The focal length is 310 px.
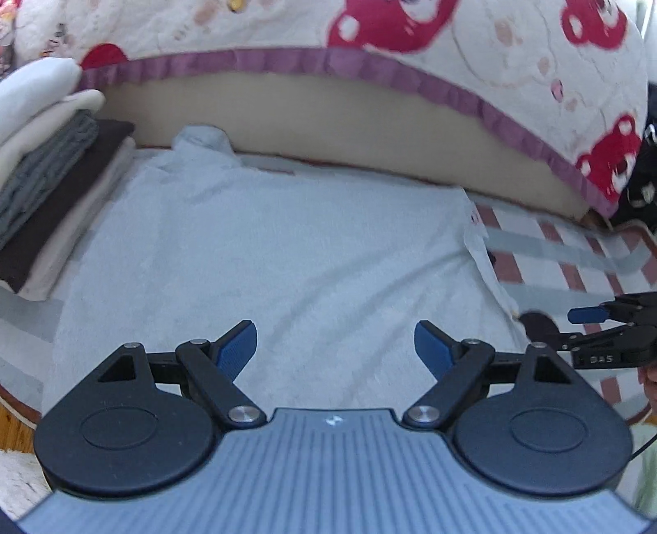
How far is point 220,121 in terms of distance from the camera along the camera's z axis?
49.4 cm

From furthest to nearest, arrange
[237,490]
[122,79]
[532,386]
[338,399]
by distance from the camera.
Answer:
1. [122,79]
2. [338,399]
3. [532,386]
4. [237,490]

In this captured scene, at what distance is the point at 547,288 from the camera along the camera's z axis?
0.429 meters

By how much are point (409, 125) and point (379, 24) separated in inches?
7.66

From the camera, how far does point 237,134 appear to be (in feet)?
1.689

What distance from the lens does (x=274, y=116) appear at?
1.602ft

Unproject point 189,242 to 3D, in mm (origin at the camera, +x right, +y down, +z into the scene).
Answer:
(-184, -22, 364)

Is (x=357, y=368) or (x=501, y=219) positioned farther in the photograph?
(x=501, y=219)

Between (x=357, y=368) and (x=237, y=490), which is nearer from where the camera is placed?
(x=237, y=490)

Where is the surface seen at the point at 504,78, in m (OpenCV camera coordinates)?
(0.285, -0.303, 0.391)

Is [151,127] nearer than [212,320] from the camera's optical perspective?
No

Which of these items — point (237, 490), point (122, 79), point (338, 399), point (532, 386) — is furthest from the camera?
point (122, 79)

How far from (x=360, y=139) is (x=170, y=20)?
40.5 centimetres

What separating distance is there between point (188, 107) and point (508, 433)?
0.602 meters

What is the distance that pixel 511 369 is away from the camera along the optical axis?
0.082 metres

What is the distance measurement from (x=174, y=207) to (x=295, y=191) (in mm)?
183

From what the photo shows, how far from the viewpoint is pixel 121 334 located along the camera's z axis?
0.266m

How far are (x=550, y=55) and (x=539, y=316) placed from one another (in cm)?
43.9

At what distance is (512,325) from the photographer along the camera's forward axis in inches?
14.29

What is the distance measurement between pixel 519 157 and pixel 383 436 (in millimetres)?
628

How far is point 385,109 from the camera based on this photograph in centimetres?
47.0

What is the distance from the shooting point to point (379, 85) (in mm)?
438

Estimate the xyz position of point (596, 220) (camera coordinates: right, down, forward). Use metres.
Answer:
(0.771, -0.115, 0.655)
